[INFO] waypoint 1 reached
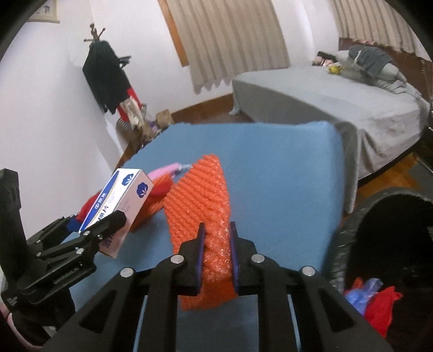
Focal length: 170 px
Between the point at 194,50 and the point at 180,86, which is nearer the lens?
The point at 194,50.

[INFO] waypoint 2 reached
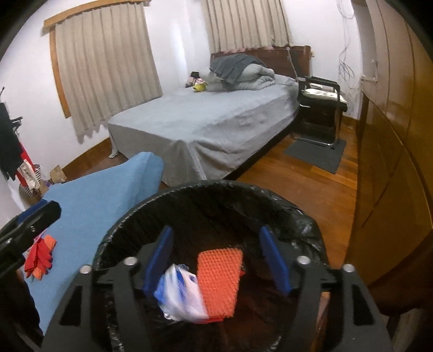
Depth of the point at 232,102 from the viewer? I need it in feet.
3.5 ft.

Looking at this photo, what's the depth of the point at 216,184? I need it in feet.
1.0 ft.

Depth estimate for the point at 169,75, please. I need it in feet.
8.2 ft.

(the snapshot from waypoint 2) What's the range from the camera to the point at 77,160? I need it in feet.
6.0 ft.

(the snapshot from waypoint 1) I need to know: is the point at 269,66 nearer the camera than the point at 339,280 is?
No.

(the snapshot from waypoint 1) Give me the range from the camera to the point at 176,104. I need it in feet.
7.4 ft.

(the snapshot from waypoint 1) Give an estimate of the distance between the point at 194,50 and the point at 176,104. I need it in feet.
2.9 ft.

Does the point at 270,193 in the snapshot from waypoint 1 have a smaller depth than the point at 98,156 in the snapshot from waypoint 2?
Yes.

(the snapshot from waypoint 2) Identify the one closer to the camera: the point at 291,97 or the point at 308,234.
The point at 308,234.

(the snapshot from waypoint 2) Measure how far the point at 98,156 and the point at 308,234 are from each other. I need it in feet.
8.9 ft.

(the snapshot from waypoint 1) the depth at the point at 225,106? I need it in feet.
7.7 ft.

